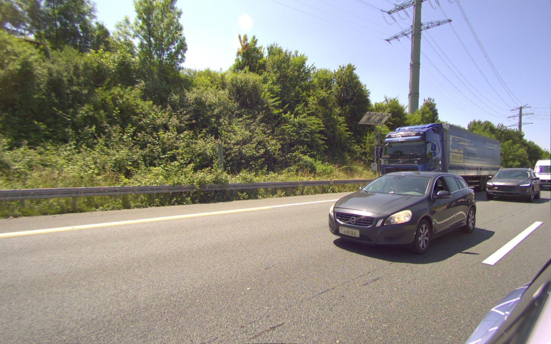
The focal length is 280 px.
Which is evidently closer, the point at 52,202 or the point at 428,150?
the point at 52,202

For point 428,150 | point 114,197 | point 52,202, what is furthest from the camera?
point 428,150

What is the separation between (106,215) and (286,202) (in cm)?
697

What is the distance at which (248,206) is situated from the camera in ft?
36.7

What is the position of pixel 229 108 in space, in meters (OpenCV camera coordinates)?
(-3.31, -4.54, 22.38)

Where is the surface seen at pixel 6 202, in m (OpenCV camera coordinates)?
(-8.34, 1.02, 8.94)

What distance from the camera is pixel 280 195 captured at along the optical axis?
1561 centimetres

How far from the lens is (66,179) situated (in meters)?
10.5

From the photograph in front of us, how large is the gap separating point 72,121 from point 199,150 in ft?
20.6

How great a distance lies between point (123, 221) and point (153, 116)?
9538mm

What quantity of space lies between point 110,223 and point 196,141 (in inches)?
393

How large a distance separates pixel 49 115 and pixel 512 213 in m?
20.3

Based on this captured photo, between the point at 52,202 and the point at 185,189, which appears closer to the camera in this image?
the point at 52,202

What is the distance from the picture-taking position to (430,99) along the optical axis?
203ft

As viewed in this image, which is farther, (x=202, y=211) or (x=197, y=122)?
(x=197, y=122)

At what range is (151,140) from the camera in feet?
49.0

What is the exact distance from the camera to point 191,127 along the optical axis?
62.8 ft

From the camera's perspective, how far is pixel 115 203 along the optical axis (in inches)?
413

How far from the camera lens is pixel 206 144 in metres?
16.9

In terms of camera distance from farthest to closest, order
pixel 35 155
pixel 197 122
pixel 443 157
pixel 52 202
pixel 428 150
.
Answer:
1. pixel 197 122
2. pixel 443 157
3. pixel 428 150
4. pixel 35 155
5. pixel 52 202

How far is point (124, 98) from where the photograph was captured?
52.7ft

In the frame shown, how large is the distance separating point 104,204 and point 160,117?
7199 mm

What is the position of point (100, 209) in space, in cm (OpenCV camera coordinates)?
(-604, 140, 1001)
